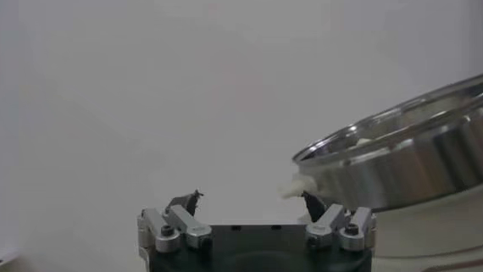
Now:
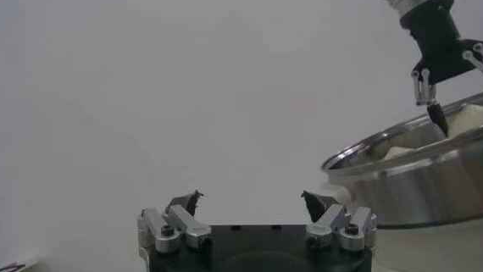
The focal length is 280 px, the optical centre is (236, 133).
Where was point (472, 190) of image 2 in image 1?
[423, 175]
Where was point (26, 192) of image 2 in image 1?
[4, 188]
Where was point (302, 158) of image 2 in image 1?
[281, 151]
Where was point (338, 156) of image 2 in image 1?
[310, 148]
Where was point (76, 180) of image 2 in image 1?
[56, 175]
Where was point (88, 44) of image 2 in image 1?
[66, 38]
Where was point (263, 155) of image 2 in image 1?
[244, 148]
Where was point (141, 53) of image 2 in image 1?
[121, 47]
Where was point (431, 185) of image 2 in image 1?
[388, 172]
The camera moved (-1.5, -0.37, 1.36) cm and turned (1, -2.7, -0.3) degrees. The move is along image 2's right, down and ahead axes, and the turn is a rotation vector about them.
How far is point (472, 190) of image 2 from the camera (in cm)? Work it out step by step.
Match in image 1: (423, 175)
Lens distortion: small
With the camera's turn undone = (423, 175) rotated by (-1, 2.7, 0.3) degrees = (443, 183)
Disparity in x = 443 − 472 = -29 px
Pixels from centre = 443 − 236 = 207 px
Depth = (focal length × move right − pixels from centre × move ahead) ÷ disparity = (280 × (-1.5) − 207 × 1.36) ÷ (-29) = (-420 − 281.52) ÷ (-29) = -701.52 ÷ (-29) = 24.2 cm
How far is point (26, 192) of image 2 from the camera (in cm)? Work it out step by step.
Match in image 1: (4, 188)
Lens distortion: small
With the camera's turn undone = (4, 188) rotated by (-1, 2.7, 0.3) degrees = (24, 190)
Disparity in x = 24 − 26 = -2 px, too small to triangulate
Depth by eye ≈ 63.5 cm
